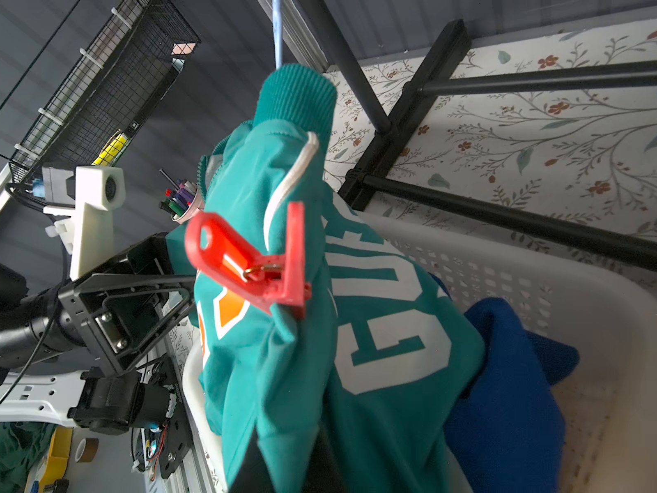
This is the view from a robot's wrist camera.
[request] Distance of the blue jacket @ <506, 384> from the lens in cm? Number only.
[reply] 15.7
[request] The spot at pixel <560, 302> is how far from the camera in cm? Number only.
[reply] 19.4
[request] How far from the camera would you say the white laundry basket @ <506, 265> is in cm? Number only.
[reply] 20.2
